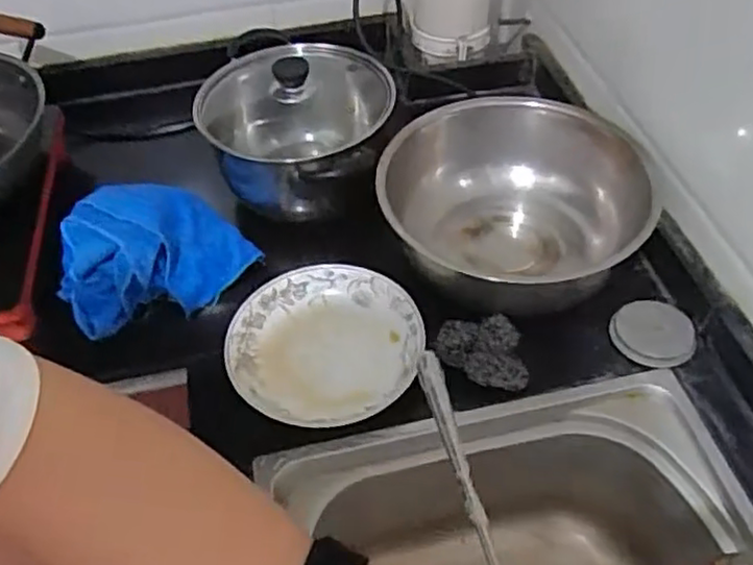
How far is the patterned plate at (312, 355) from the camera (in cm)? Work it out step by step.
Opposite edges: (223, 345), (426, 345)
Real size ≈ 19.4 cm
Apparent size = 426 − 223 = 203 px
Focal length ≈ 700 px
Distance = focal length × real size / apparent size = 700 × 19.4 / 203 = 66.9 cm
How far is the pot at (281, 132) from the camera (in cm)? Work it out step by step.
Opposite edges: (191, 107), (396, 106)
Real size ≈ 22.2 cm
Apparent size = √((396 − 191)² + (107 − 106)²) = 205 px
Distance = focal length × real size / apparent size = 700 × 22.2 / 205 = 75.8 cm
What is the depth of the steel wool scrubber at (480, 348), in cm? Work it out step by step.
Opposite edges: (432, 343), (519, 342)
Real size ≈ 8.1 cm
Apparent size = √((519 − 432)² + (343 − 342)²) = 87 px
Distance = focal length × real size / apparent size = 700 × 8.1 / 87 = 65.2 cm
